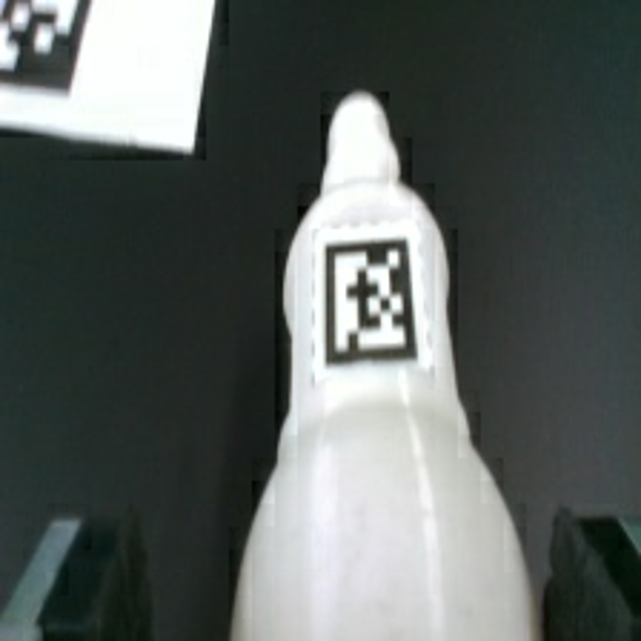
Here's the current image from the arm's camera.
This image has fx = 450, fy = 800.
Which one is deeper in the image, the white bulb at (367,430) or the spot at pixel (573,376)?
The spot at pixel (573,376).

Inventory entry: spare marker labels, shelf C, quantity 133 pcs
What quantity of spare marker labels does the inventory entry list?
133 pcs

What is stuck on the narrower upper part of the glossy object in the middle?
A square black-and-white coded marker is stuck on it.

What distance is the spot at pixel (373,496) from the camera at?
74 mm.

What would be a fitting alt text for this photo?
A glossy white rounded object with a coded tag lies on a dark surface between two gripper fingers.

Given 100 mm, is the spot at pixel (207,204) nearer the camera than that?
No.

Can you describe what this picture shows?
A shiny white, bulbous object bearing a black-and-white marker points away from the camera on a dark surface, with part of another printed marker at the top left and dark gripper tips at the bottom corners.

